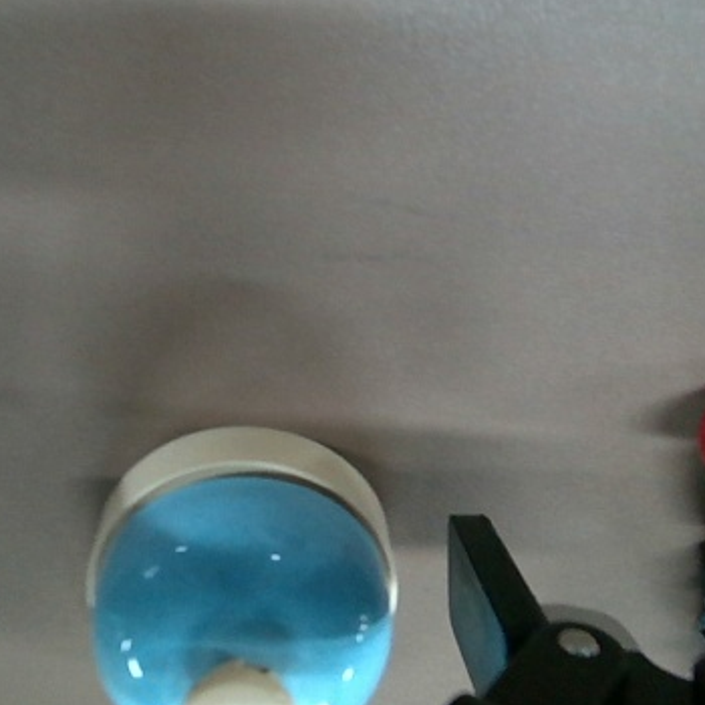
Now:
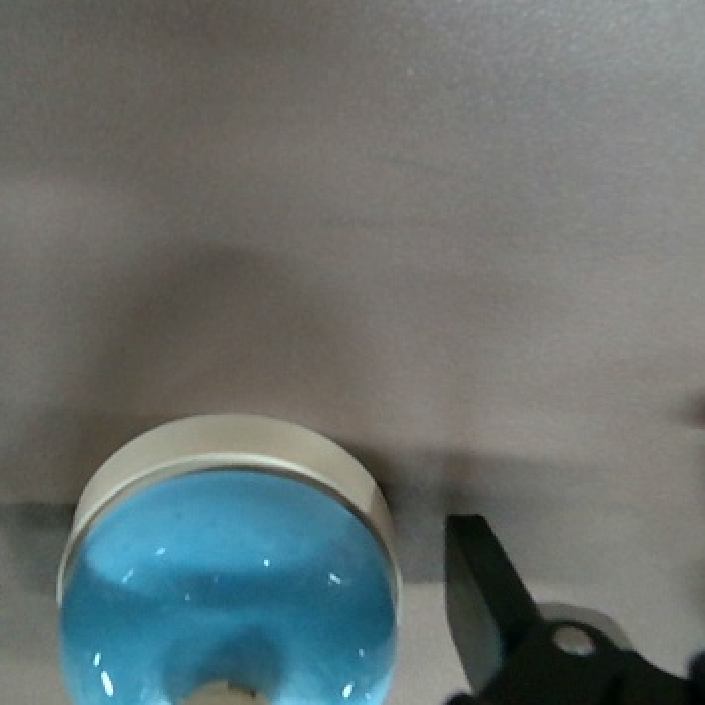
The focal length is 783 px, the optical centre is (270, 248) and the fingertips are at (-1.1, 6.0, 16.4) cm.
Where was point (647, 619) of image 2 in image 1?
[618, 610]
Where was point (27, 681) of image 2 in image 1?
[59, 664]
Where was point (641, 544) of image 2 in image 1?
[610, 542]
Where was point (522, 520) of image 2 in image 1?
[502, 520]
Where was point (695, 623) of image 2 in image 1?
[662, 614]
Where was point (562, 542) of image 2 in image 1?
[539, 540]
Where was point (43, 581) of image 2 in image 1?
[73, 569]
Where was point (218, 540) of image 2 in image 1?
[234, 538]
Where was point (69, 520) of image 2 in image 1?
[96, 516]
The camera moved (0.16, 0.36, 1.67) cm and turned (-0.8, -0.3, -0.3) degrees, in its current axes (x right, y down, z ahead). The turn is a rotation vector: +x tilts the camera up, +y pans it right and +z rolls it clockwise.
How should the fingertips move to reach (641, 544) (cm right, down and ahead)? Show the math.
Match in image 1: (610, 542)
Lens distortion: small
Corrected for the turn = (610, 542) rotated by (0.8, 0.3, 0.3) degrees = (612, 532)
Disparity in x = 612 - 641 = -29 px
Pixels from centre = 612 - 270 = 342 px
Depth = (focal length × move right - pixels from centre × move ahead) / disparity = (783 × 0.16 - 342 × 1.67) / (-29) = (125.28 - 571.14) / (-29) = -445.86 / (-29) = 15.4 cm
Right of the camera = (x - centre x) × depth / focal length = (641 - 270) × 15.4 / 783 = 7.3 cm
Down from the camera = (y - centre y) × depth / focal length = (544 - 248) × 15.4 / 783 = 5.8 cm
Offset = (right, down, depth) - fingertips = (7.3, 5.8, 15.4) - (-1.1, 6.0, 16.4) = (8.4, -0.2, -1.0) cm
Is that point where the fingertips would close? no
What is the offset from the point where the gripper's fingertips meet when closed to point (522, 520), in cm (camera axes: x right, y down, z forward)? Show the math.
Match in image 1: (502, 520)
Lens distortion: small
Corrected for the turn = (502, 520) rotated by (0.8, 0.3, 0.3) degrees = (504, 509)
Disparity in x = 504 - 522 = -18 px
Pixels from centre = 504 - 270 = 234 px
Depth = (focal length × move right - pixels from centre × move ahead) / disparity = (783 × 0.16 - 234 × 1.67) / (-18) = (125.28 - 390.78) / (-18) = -265.5 / (-18) = 14.8 cm
Right of the camera = (x - centre x) × depth / focal length = (522 - 270) × 14.8 / 783 = 4.8 cm
Down from the camera = (y - centre y) × depth / focal length = (520 - 248) × 14.8 / 783 = 5.1 cm
Offset = (right, down, depth) - fingertips = (4.8, 5.1, 14.8) - (-1.1, 6.0, 16.4) = (5.9, -0.9, -1.6) cm
Is that point where the fingertips would close? no
